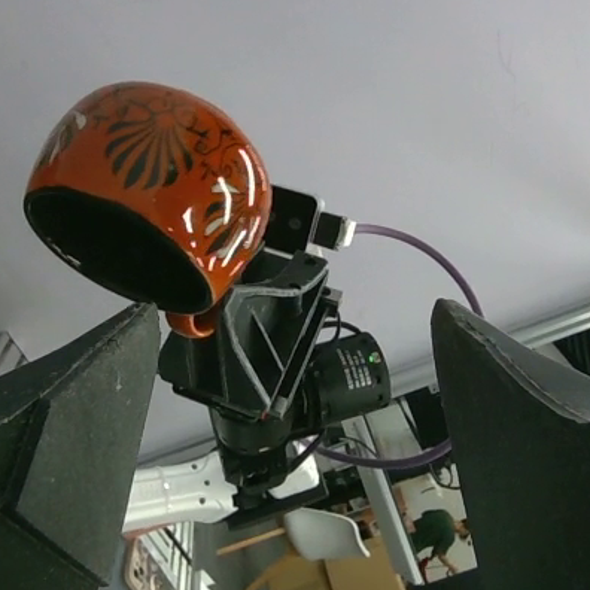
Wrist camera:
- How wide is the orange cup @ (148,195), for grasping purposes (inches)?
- Around 3.0 inches.
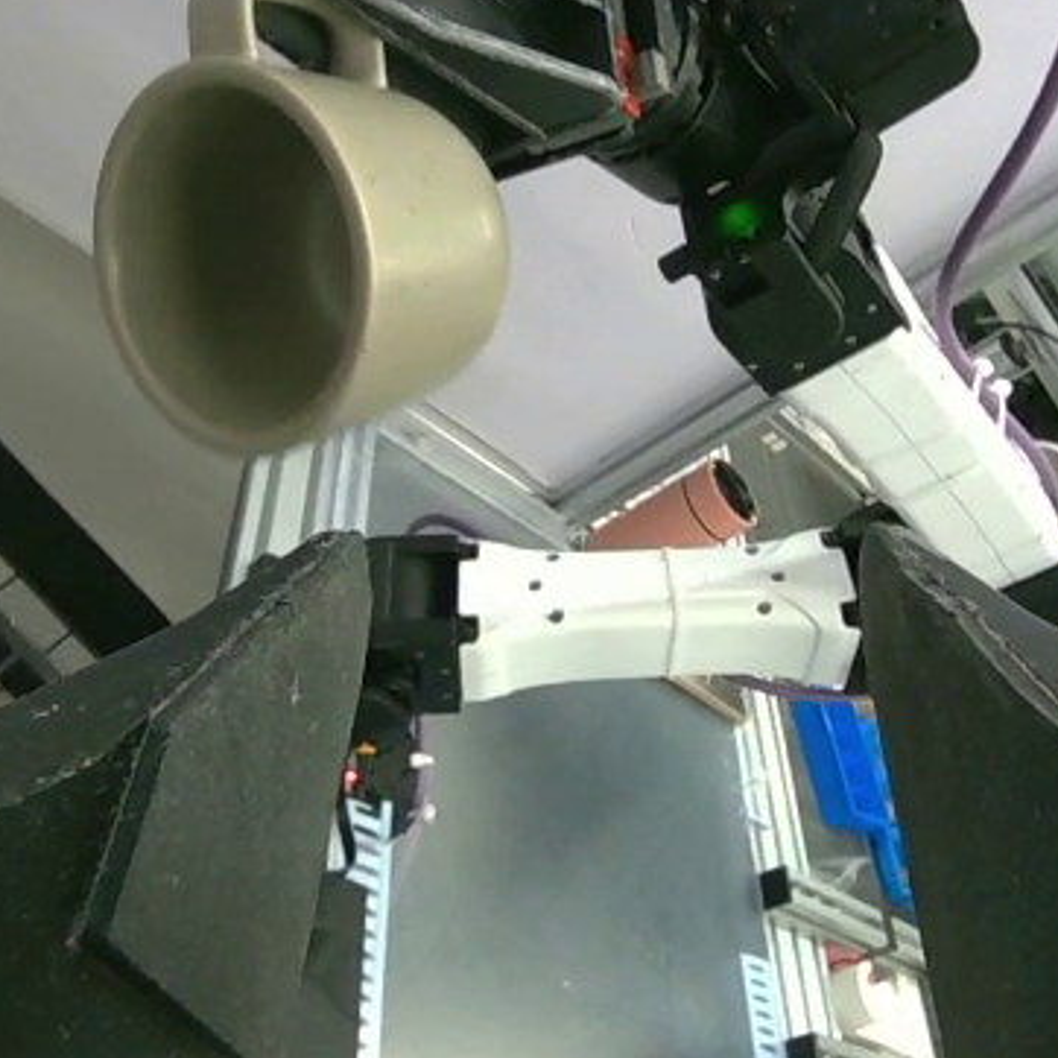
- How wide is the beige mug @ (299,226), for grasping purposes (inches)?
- Around 2.7 inches.
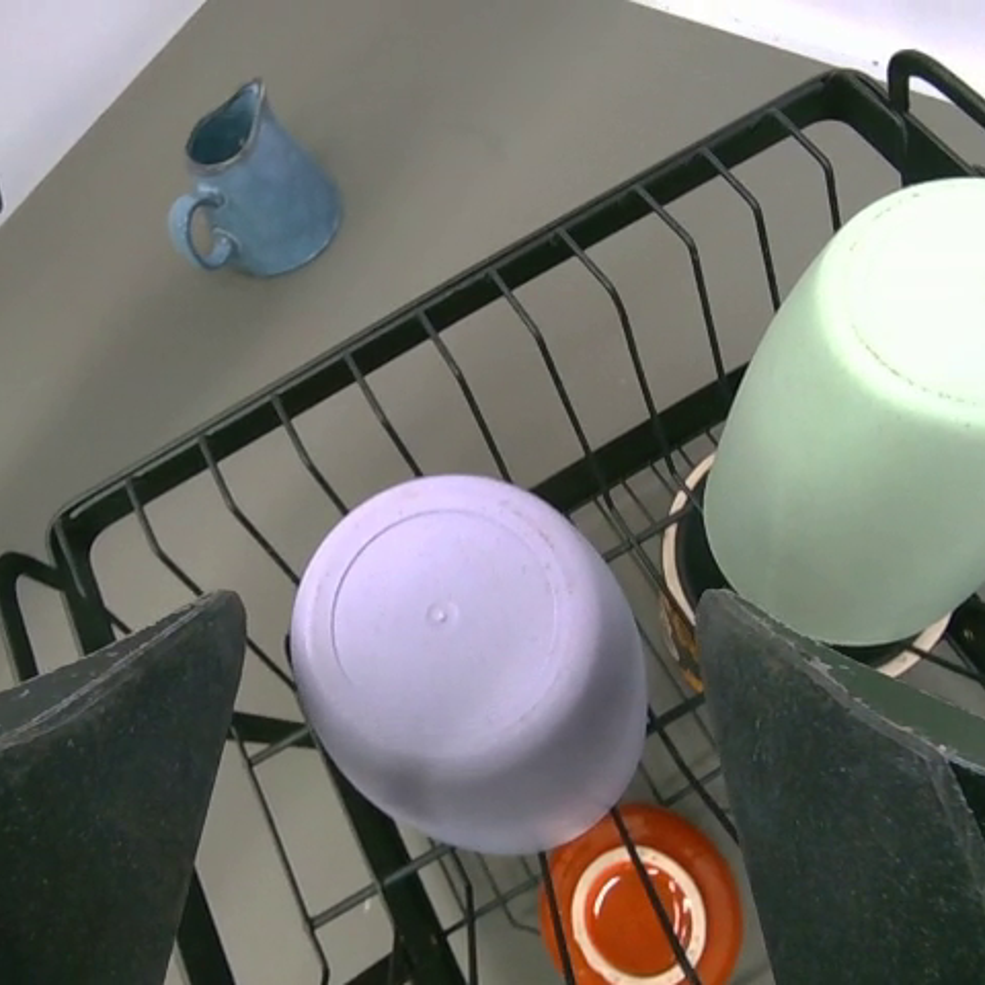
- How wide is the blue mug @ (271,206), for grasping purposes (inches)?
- Around 4.1 inches.
